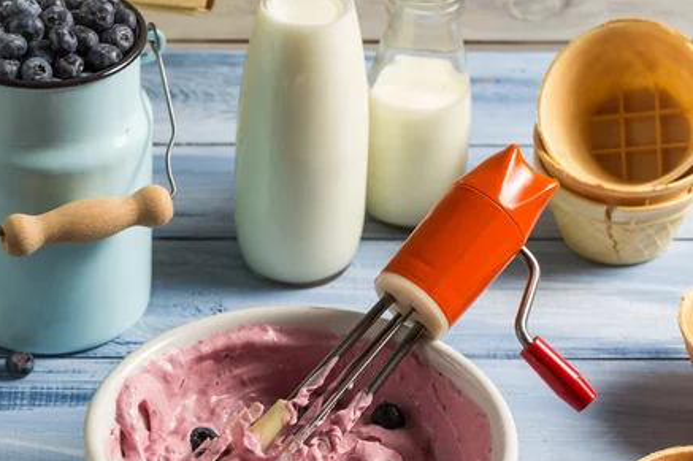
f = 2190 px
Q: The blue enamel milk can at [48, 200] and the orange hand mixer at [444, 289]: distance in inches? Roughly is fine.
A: Approx. 8 inches
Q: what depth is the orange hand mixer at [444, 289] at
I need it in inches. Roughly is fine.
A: Approx. 38 inches
